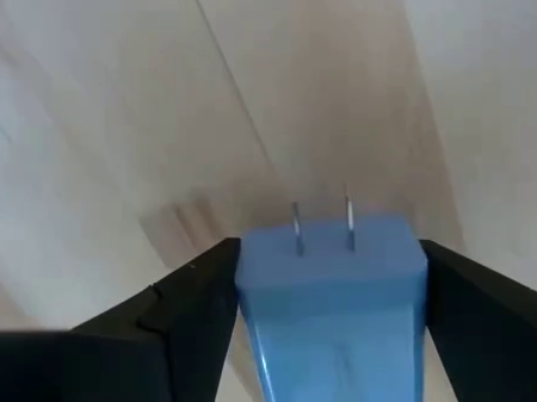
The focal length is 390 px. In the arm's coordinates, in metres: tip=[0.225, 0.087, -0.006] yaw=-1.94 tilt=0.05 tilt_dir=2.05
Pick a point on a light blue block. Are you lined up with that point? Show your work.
Light blue block: at (332, 301)
Spot straight below the gripper: (329, 256)
Error right in the picture ~ -0.002 m
Error up in the picture ~ 0.005 m (as if seen from straight overhead; perspective puts the point's pixel below the landing spot)
Picture right, in the arm's axes = (cos(yaw), sin(yaw)) = (cos(-1.94), sin(-1.94)) = (-0.361, -0.933)
Picture up, in the arm's axes = (-sin(yaw), cos(yaw)) = (0.933, -0.361)
Move = error right * picture right + error up * picture up = -0.002 * (-0.361, -0.933) + 0.005 * (0.933, -0.361) = (0.005, 0.000) m
New position = tip + move = (0.225, 0.087) + (0.005, 0.000) = (0.230, 0.087) m
Distance to move = sqrt(0.005**2 + 0.000**2) = 0.005 m
Lined up (within 0.02 m)? 0.005 < 0.02, so yes
